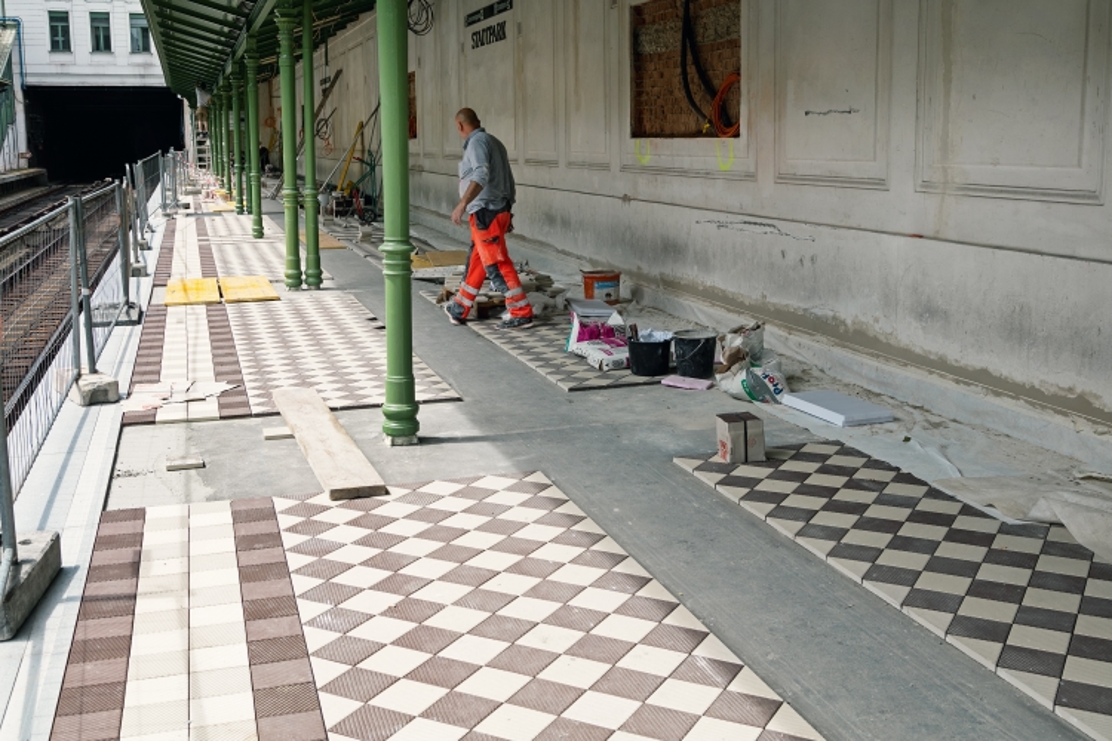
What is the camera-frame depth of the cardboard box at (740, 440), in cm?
617.2
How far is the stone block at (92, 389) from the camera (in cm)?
766.8
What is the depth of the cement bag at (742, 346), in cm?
831.2
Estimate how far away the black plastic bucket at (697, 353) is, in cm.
816.4
